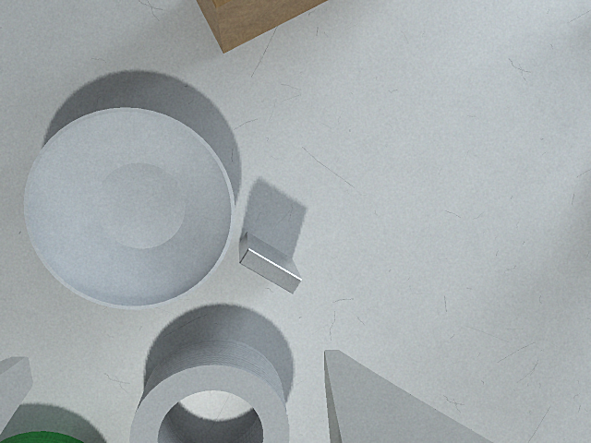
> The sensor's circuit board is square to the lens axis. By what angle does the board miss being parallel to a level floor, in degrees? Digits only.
12
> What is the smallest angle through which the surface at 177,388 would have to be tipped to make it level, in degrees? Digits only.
0
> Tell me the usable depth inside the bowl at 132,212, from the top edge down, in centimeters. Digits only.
3
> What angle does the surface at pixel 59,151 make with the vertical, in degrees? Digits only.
42
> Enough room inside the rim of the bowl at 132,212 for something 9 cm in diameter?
Yes
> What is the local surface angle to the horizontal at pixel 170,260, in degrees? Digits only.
35
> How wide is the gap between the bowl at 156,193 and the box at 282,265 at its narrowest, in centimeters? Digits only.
1
